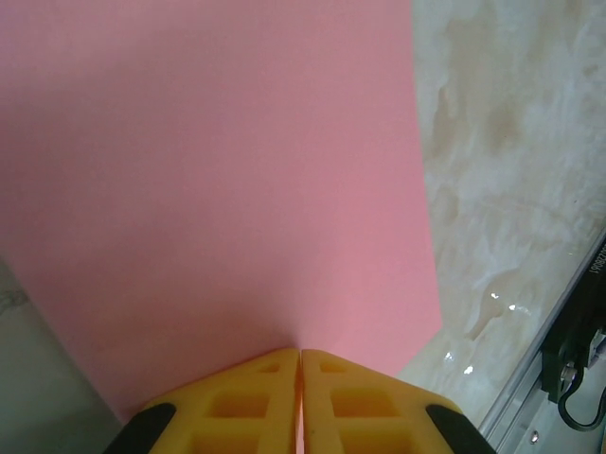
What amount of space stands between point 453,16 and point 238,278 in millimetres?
93

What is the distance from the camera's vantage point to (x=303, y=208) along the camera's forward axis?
8.6 cm

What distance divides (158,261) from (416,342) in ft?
0.33

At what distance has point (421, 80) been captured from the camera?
10.1cm

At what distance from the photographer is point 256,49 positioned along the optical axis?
6.8 cm

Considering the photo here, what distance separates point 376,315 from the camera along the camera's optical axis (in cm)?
11.4

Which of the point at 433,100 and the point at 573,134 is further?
the point at 573,134

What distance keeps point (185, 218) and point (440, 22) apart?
87 millimetres

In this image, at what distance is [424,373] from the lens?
0.466ft

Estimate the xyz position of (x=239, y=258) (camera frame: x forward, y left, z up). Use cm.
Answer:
(7.8, 1.2, -0.6)

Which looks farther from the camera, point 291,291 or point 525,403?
point 525,403

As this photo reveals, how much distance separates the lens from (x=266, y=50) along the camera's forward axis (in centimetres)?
6.9

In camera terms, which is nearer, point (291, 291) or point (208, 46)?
point (208, 46)

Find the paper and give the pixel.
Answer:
(218,170)

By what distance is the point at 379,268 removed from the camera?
109 mm

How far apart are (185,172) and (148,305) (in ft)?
0.08

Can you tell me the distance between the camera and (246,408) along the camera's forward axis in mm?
72

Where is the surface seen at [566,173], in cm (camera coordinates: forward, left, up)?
(19.6, -14.4, 3.0)
